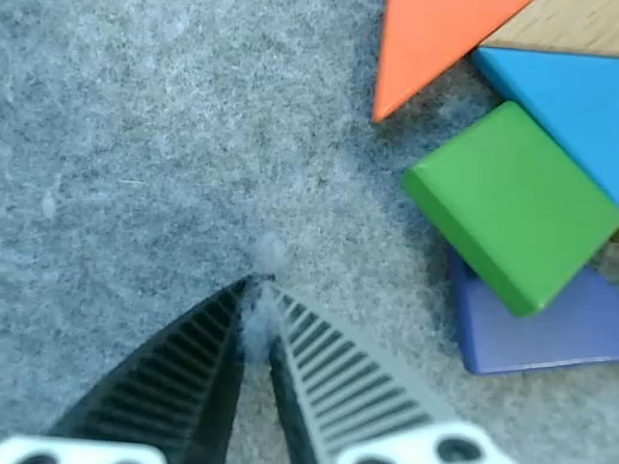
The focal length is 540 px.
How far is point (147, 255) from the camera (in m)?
0.13
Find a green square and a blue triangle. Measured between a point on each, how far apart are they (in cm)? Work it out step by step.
Green square: at (523, 215), depth ≈ 11.1 cm
Blue triangle: at (580, 96), depth ≈ 11.9 cm
Offset in the image plane ≈ 3.1 cm
Depth offset = 11.9 − 11.1 = 0.8 cm
Total distance = √(offset in the image plane² + depth offset²) = √(3.1² + 0.8²) = 3.2 cm
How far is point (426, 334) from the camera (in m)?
0.13
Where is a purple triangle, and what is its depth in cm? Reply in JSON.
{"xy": [593, 323], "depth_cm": 11.5}
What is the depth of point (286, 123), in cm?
13.1
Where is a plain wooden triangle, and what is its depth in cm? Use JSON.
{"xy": [588, 12], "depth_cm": 12.3}
